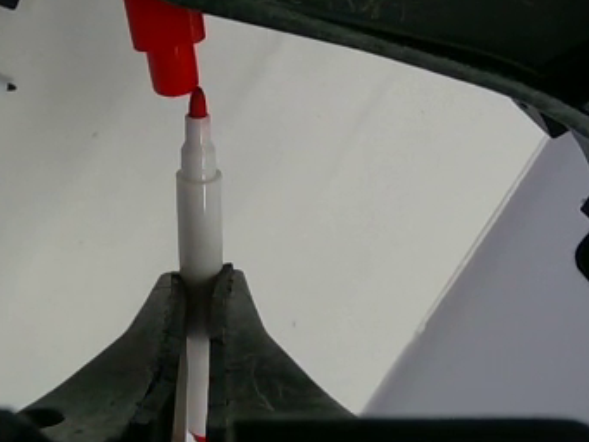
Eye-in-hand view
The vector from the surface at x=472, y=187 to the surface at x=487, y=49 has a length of 508 millimetres.
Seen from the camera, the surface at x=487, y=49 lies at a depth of 124 millimetres.
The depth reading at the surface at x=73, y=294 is 354 millimetres.
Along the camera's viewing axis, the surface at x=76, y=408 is 75 millimetres out.
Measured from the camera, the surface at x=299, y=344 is 534 millimetres away.
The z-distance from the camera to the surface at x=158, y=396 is 81 millimetres.
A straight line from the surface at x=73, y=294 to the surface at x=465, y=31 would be 285 millimetres long.
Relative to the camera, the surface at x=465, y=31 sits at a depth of 120 millimetres.
